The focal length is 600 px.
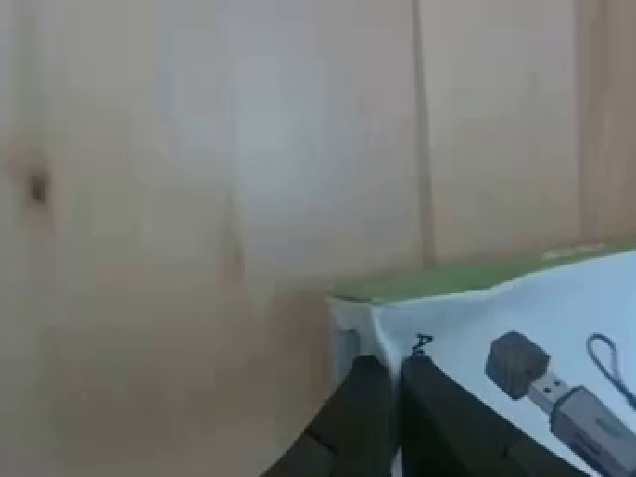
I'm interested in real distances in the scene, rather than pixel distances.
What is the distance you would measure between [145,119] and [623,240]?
120 millimetres

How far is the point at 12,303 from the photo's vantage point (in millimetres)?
100

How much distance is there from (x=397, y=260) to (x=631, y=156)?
7.3cm

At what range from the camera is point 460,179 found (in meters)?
0.133

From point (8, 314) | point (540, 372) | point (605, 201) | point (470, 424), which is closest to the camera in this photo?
point (470, 424)

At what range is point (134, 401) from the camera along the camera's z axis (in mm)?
108

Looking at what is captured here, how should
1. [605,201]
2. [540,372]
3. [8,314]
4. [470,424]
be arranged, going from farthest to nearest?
[605,201] > [540,372] > [8,314] > [470,424]

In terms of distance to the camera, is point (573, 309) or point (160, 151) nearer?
point (160, 151)

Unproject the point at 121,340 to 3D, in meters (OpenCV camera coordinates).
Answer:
(-0.035, 0.018, 0.107)

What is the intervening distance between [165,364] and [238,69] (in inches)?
2.19

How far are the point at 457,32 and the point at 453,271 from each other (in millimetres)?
51

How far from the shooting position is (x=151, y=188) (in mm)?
107

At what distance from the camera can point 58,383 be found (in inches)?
4.05

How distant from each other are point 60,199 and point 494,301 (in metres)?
0.082

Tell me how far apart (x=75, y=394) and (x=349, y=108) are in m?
0.074

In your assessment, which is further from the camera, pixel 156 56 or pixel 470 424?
pixel 156 56

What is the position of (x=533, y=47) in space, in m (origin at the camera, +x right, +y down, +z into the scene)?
(0.049, -0.043, 0.138)

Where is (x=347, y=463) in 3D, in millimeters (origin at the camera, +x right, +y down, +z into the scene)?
(3, 25, 65)

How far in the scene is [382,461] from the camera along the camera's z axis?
0.066m

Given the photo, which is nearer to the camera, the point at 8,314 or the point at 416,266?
the point at 8,314

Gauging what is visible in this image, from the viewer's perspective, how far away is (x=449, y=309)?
0.112 meters

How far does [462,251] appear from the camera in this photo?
0.134 meters

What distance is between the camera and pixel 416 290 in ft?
0.372
